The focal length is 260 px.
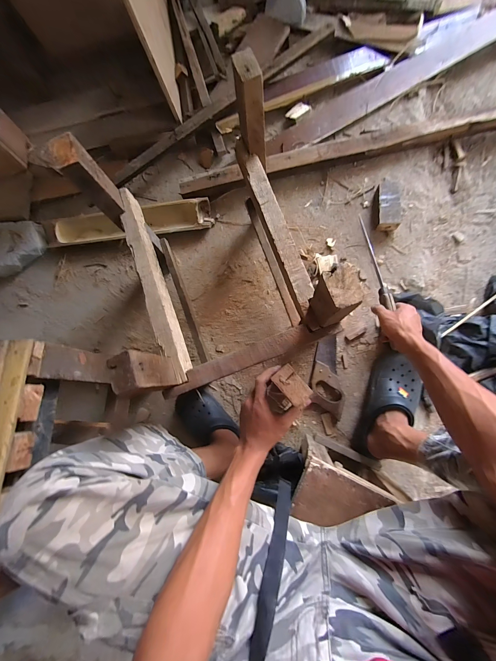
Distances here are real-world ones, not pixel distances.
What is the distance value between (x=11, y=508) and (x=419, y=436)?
662 mm

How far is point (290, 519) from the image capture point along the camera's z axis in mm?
435

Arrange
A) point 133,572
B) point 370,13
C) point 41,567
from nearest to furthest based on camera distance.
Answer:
point 41,567 < point 133,572 < point 370,13

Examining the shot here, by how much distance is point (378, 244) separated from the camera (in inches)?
30.52

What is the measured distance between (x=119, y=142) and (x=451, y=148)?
1054 millimetres

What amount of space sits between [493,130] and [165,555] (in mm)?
1271

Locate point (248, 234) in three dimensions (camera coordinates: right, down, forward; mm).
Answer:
(3, -306, 839)

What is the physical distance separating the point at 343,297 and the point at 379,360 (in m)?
0.438

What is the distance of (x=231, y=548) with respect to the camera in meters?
0.343

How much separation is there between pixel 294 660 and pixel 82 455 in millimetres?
359

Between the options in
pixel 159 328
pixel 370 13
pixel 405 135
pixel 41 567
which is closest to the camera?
pixel 41 567

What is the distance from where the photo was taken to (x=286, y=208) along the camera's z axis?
83.1cm

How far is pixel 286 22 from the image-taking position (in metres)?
0.869

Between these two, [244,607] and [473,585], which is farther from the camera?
[244,607]

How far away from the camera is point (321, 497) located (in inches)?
19.59

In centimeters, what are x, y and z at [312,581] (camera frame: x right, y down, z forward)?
(9.0, 34.9, 36.4)

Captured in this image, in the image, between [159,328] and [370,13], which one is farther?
[370,13]

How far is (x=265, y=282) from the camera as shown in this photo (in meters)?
0.809

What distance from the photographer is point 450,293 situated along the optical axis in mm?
760

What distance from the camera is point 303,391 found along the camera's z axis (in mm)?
395

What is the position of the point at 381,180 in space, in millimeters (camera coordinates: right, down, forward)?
(388, -436, 762)

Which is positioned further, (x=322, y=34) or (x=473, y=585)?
(x=322, y=34)

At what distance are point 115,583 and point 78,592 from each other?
37 millimetres
